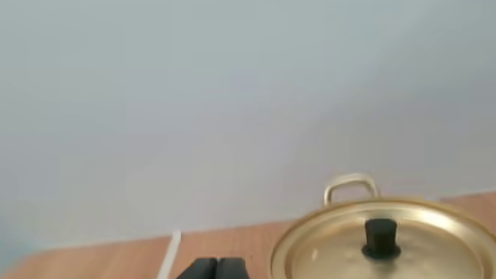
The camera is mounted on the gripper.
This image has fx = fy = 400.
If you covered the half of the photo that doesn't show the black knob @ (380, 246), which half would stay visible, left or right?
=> right
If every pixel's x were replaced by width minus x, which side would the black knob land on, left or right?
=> left
